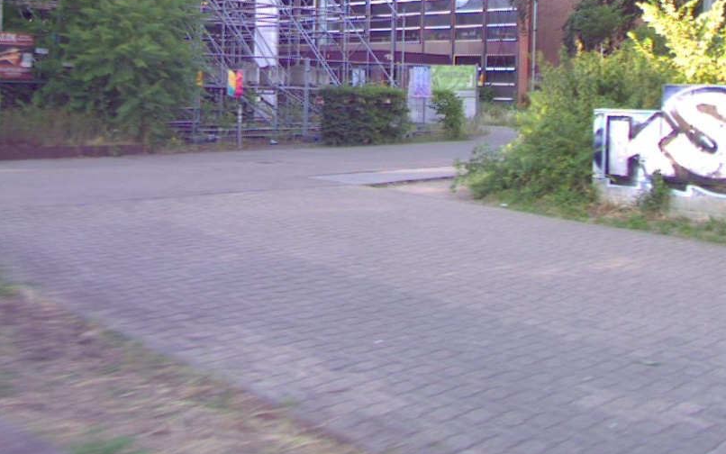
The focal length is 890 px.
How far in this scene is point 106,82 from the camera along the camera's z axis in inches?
615

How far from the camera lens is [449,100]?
76.4 ft

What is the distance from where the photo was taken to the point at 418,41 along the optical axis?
51336 millimetres

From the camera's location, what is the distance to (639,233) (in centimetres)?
994

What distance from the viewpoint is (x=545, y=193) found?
11.8 m

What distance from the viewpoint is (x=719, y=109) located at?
10.7 metres

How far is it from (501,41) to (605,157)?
1480 inches

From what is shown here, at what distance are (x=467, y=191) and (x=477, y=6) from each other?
1497 inches

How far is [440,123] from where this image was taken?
2657 centimetres

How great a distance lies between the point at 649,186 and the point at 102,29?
9459mm

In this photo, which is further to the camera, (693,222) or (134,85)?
(134,85)

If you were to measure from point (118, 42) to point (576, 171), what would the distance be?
8.08 m

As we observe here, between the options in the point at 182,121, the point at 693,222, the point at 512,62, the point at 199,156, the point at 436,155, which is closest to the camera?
the point at 693,222

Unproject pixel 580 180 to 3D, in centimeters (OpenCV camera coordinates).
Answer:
(268, -60, 1197)

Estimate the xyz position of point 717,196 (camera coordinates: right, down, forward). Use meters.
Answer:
(3.90, -0.38, 10.96)

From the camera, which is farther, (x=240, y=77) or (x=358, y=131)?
(x=240, y=77)

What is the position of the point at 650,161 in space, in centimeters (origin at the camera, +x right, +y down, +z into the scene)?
(334, -79, 1136)

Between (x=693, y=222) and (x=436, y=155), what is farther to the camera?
(x=436, y=155)

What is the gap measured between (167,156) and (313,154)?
289 centimetres

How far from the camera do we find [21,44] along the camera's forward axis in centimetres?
1583

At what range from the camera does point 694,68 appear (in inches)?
491

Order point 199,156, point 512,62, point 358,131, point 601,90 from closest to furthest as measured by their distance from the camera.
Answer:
point 601,90
point 199,156
point 358,131
point 512,62

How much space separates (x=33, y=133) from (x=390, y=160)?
617 centimetres
